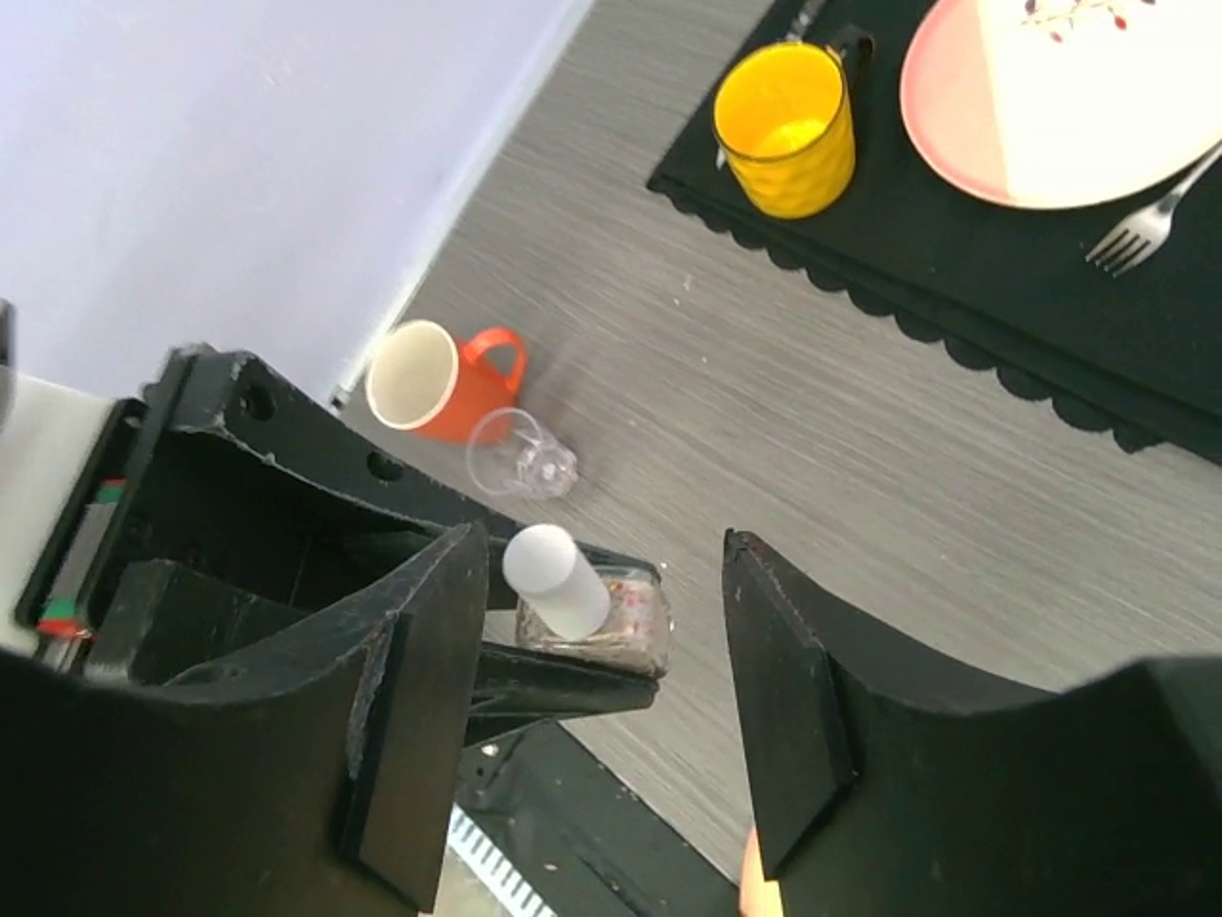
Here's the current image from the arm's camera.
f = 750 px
width of the yellow cup in scene (mm):
88
distance camera to the white cap (mm):
151
deeper object, the orange mug vs the fork:
orange mug
the yellow cup depth estimate (mm):
548
